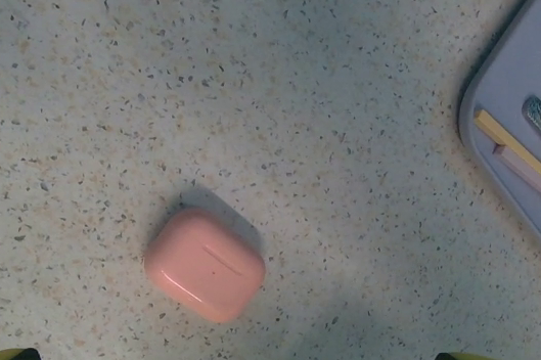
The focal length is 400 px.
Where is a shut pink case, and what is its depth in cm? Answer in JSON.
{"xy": [205, 264], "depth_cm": 19.1}
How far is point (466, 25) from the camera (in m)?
0.249
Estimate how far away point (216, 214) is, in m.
0.212
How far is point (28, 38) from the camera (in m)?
0.168
